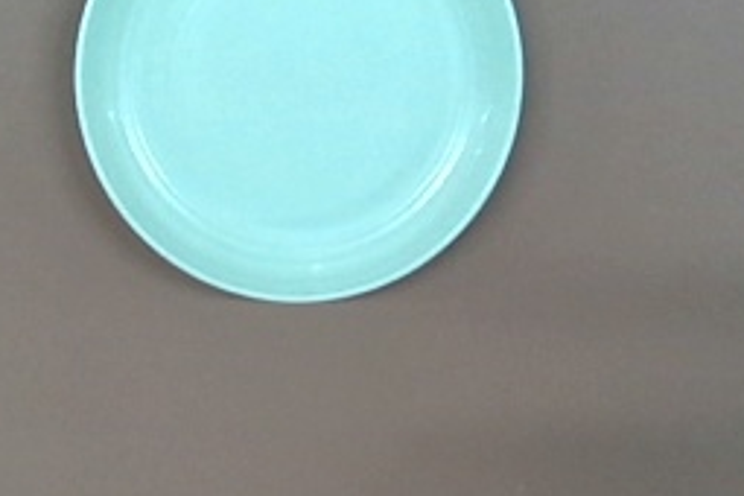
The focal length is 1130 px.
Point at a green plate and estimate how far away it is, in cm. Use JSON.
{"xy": [296, 71], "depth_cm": 52.0}
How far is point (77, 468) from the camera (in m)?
0.571
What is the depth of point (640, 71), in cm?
52.5
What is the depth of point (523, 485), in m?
0.573
